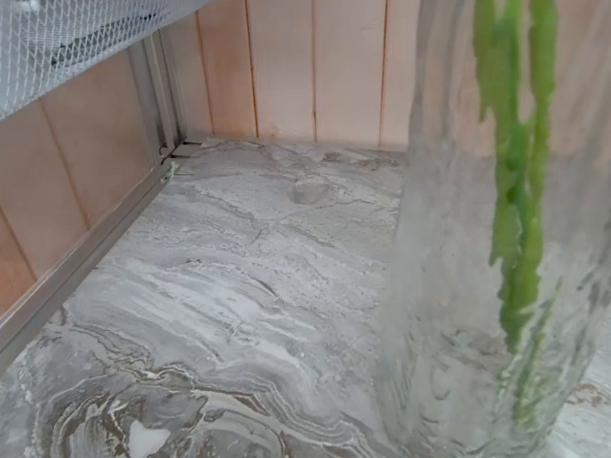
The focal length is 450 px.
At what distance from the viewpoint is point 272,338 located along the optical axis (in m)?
0.261

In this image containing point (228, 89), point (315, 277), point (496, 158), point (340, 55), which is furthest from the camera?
point (228, 89)

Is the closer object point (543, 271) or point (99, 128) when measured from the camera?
point (543, 271)

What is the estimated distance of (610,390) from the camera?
22.6 centimetres

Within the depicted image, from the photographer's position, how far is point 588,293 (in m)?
0.137

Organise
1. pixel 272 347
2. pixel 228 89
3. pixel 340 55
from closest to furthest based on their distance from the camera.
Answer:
1. pixel 272 347
2. pixel 340 55
3. pixel 228 89

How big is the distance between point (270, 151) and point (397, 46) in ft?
0.487

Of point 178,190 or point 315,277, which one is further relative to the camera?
point 178,190

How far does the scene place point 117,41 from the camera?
0.879ft

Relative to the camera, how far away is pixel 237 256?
320 millimetres

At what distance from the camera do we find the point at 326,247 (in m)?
0.322

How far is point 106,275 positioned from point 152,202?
3.39 inches

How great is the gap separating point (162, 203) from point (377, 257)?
0.188m

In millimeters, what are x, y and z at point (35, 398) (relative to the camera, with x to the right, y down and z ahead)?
(-145, 85, 236)

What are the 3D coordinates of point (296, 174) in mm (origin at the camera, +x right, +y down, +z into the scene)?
(-9, -45, 405)

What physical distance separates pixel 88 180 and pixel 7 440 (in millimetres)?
238

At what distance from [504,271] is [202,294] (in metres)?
0.205

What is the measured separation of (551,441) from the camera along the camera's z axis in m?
0.207

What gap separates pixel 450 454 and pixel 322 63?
0.353 meters

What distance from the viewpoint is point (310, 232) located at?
13.32 inches

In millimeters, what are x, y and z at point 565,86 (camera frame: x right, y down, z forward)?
(58, -30, 102)

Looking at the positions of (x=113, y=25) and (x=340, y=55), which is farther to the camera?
(x=340, y=55)

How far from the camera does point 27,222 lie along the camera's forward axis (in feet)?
1.168
